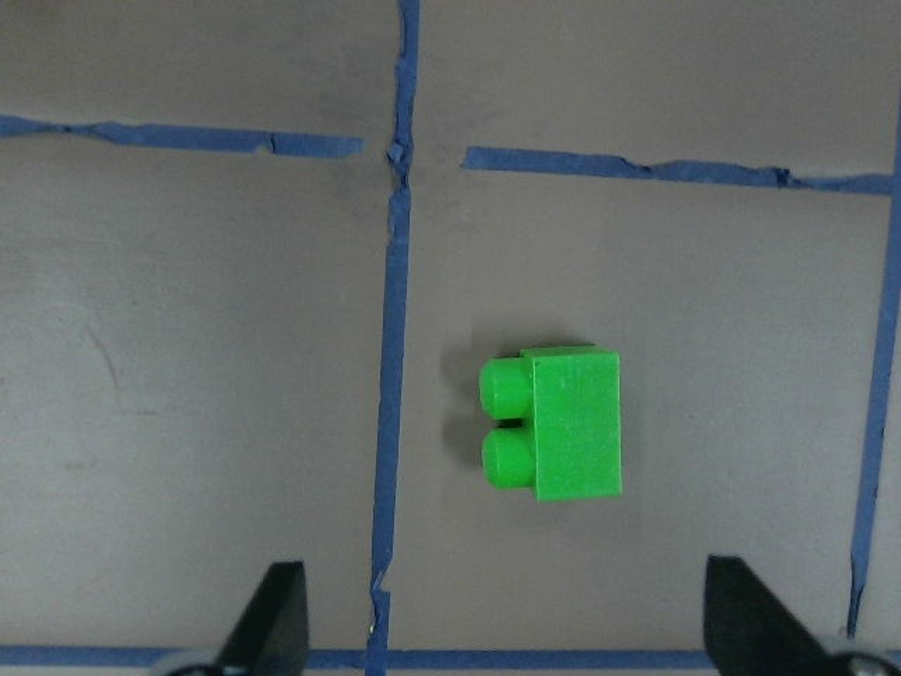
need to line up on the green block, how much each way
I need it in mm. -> 32 millimeters to the right / 22 millimeters up
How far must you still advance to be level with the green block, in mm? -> 119 millimeters
